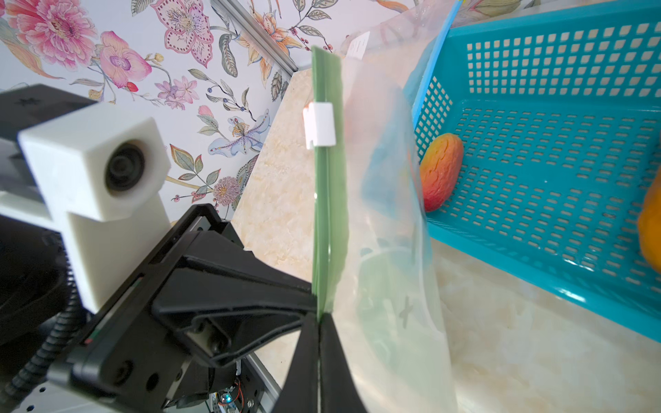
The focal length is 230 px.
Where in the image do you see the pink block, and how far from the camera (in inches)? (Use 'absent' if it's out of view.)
absent
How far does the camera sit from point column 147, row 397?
3.9 in
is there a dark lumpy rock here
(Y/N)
N
